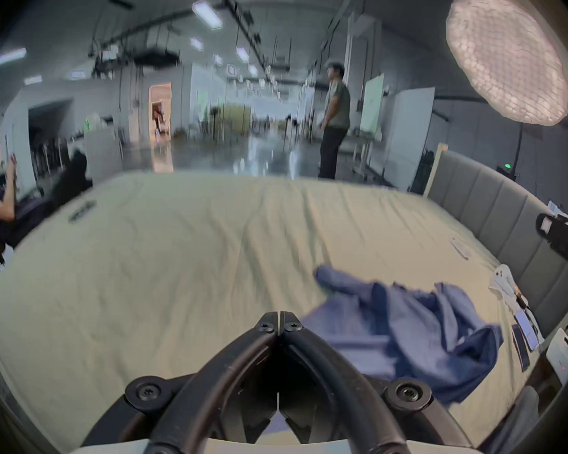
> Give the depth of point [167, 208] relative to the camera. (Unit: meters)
0.536
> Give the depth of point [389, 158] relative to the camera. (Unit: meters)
3.046
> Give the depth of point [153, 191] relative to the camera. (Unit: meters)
0.638
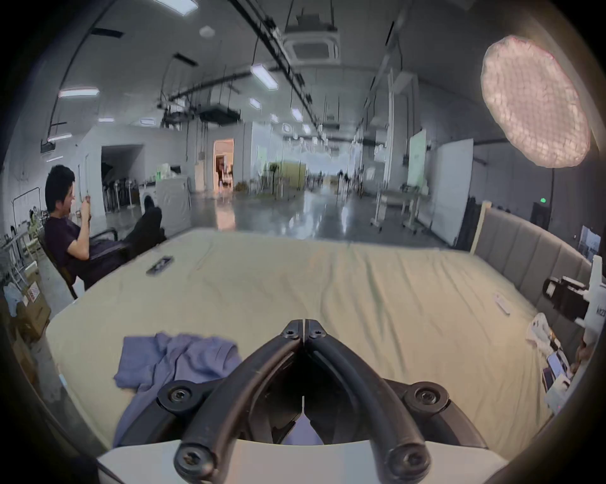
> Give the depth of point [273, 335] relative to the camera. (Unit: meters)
0.390
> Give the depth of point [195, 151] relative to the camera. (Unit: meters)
5.686
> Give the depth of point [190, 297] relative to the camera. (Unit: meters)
0.480
